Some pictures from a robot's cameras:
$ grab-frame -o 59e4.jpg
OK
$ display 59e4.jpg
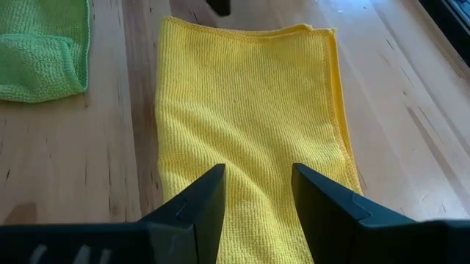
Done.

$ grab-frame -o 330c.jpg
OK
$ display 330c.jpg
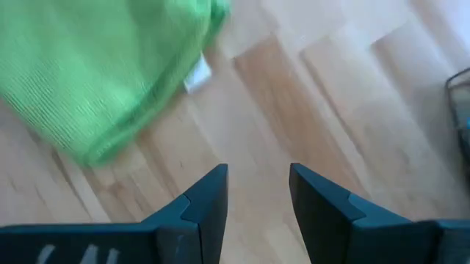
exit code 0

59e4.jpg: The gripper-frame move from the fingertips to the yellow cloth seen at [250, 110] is 0.1cm left, 0.1cm up and 10.4cm forward.
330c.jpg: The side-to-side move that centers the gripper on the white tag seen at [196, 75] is 4.1cm left.
